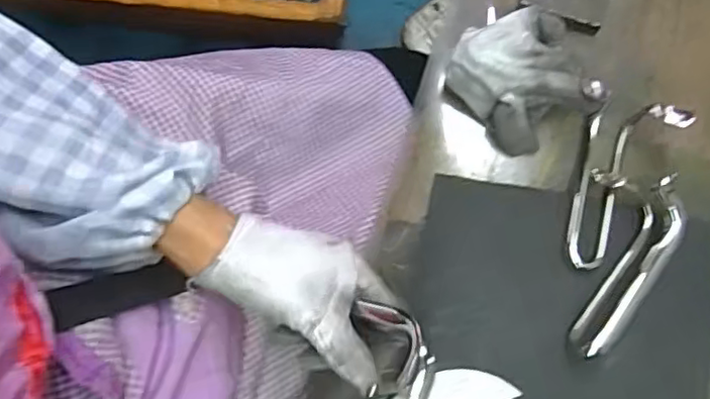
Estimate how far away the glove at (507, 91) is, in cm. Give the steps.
Edges: (455, 44), (539, 144)
True span ≈ 8.9 cm
Span in pixels = √((539 - 455)² + (144 - 44)²) = 131 px
Focal length ≈ 640 px
Distance from the camera = focal length × true span / span in pixels = 640 × 8.9 / 131 = 43.5 cm
